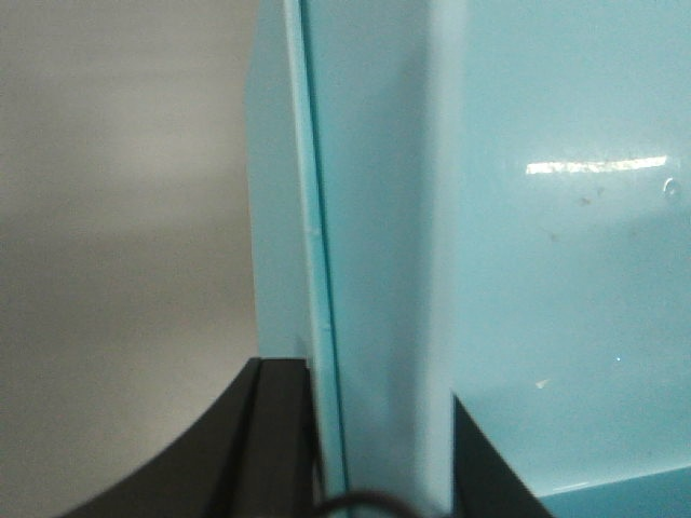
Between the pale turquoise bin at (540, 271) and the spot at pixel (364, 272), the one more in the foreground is the spot at pixel (364, 272).
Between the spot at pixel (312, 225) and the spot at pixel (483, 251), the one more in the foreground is the spot at pixel (312, 225).
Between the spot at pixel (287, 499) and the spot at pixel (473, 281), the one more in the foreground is the spot at pixel (287, 499).
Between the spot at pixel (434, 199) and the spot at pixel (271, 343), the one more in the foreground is the spot at pixel (434, 199).
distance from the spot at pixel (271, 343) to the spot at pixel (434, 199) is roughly sixteen centimetres
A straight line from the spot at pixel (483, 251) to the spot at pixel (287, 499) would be thirteen centimetres long.
